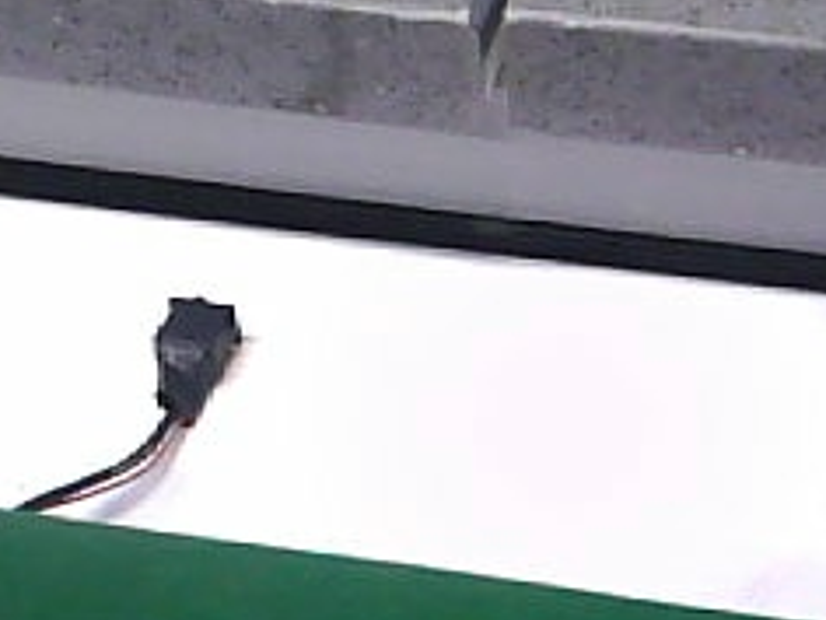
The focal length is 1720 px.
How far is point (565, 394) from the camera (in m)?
0.504
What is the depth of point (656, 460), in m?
0.486
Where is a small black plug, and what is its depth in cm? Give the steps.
Location: (197, 341)
Edge pixels: (165, 413), (215, 301)
Size in pixels = √((215 − 165)² + (413 − 301)²) = 123 px
Physical size ≈ 3.8 cm
Distance = focal length × physical size ÷ size in pixels = 1720 × 3.8 ÷ 123 = 53.1 cm
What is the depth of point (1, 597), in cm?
37.2
